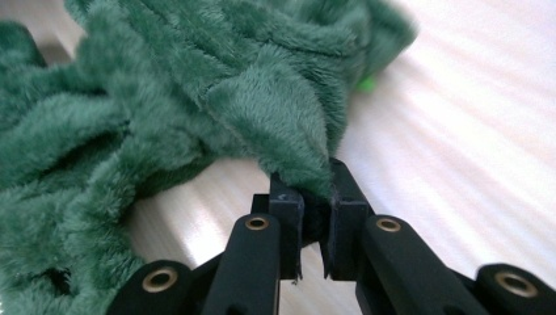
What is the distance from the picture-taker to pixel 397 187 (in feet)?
0.451

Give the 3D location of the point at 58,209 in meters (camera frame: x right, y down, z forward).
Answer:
(-0.084, 0.020, 0.109)

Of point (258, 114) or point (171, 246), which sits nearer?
point (258, 114)

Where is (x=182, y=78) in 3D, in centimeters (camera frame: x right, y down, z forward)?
(-3.2, -2.6, 9.5)

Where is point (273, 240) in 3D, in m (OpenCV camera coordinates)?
(-0.001, 0.019, 0.063)

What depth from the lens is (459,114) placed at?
15.1cm

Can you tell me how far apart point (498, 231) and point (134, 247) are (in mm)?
161

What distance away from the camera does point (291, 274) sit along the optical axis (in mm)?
77

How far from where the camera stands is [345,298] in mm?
119

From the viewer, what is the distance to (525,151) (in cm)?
14.1

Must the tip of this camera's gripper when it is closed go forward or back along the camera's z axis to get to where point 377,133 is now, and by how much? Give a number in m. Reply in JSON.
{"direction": "forward", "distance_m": 0.037}

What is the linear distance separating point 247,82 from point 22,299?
102 millimetres

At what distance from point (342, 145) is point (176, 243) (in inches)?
3.71

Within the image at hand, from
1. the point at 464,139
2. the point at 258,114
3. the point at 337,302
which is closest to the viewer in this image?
the point at 258,114

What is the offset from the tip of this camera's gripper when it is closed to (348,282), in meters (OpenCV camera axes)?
(0.021, 0.047, 0.009)

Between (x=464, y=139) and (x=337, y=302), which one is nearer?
(x=337, y=302)

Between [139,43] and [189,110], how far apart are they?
2.8 cm

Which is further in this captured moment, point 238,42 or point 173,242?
point 173,242

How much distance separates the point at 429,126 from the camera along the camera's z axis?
0.149m

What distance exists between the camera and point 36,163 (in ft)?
0.367

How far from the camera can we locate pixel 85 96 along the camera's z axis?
0.402 ft

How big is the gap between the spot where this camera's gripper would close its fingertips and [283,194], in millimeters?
34

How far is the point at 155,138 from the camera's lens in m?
0.105

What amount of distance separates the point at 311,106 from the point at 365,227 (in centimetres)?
3.8

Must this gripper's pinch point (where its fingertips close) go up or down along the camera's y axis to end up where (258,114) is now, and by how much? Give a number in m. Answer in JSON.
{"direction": "up", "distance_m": 0.019}

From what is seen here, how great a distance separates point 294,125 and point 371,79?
9.5cm

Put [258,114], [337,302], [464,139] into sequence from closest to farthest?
[258,114], [337,302], [464,139]
